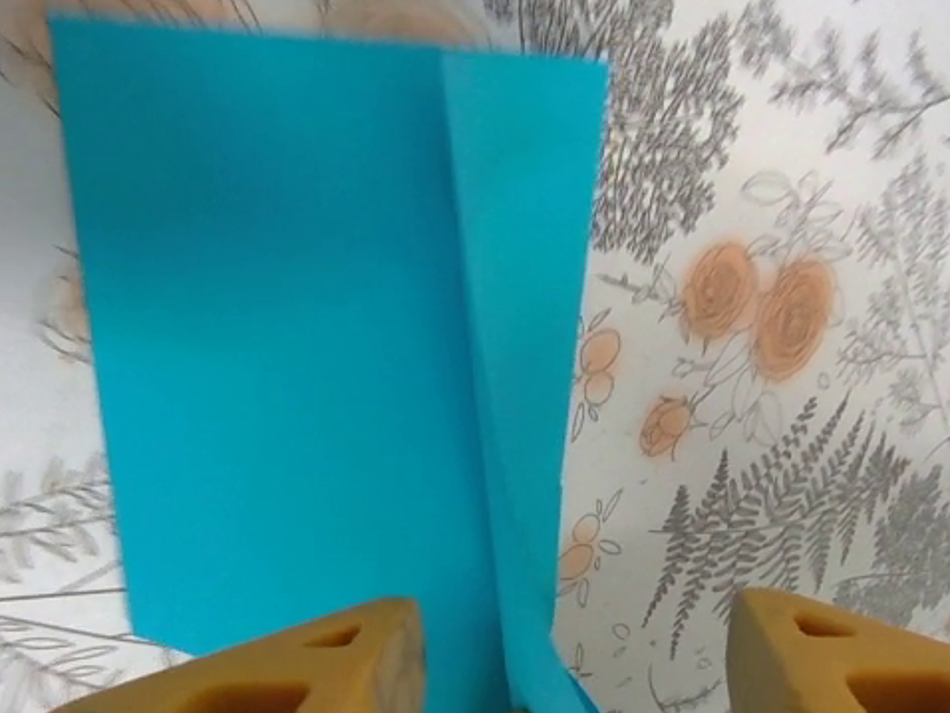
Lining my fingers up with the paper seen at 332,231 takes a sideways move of 0.04 metres to the left.
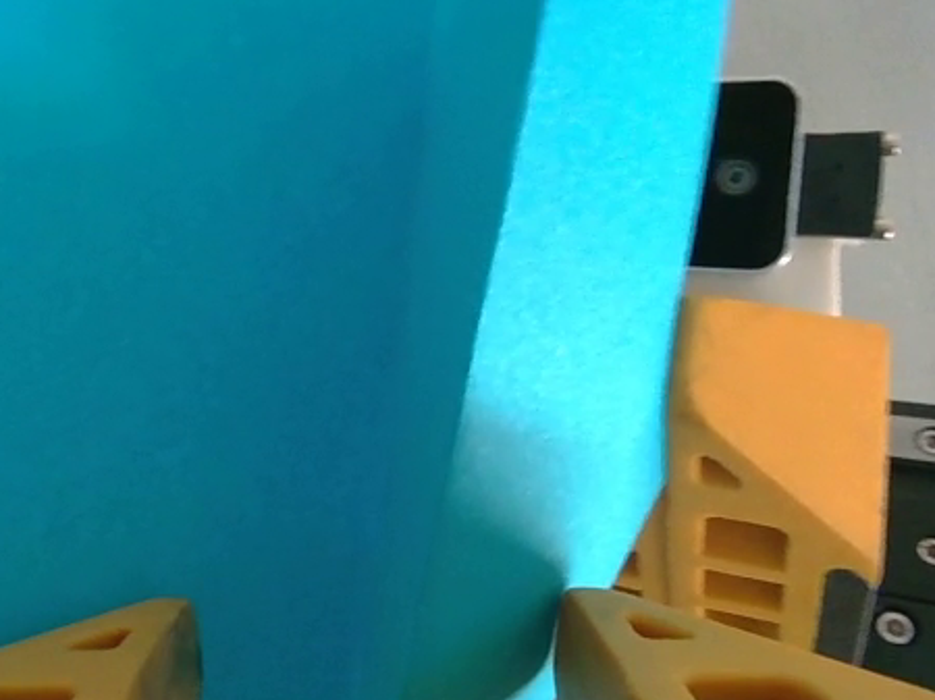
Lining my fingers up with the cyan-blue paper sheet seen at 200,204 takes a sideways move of 0.02 metres to the left.
